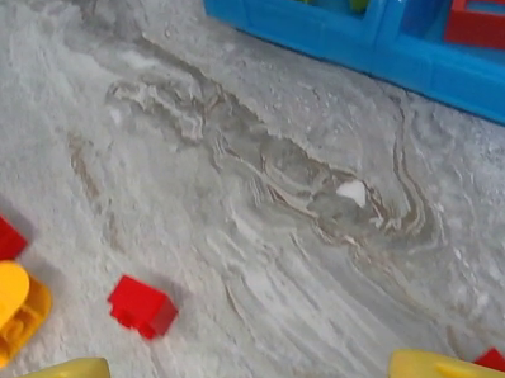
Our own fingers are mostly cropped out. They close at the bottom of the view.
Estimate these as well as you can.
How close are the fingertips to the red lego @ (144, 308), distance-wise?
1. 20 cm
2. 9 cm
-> 1. 20 cm
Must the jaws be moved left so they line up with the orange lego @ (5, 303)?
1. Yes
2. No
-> 1. Yes
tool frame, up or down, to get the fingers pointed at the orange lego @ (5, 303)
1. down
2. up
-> 1. down
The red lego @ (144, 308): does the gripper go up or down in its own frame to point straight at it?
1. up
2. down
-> 2. down
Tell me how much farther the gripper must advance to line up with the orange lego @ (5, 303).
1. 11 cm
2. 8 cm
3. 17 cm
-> 3. 17 cm
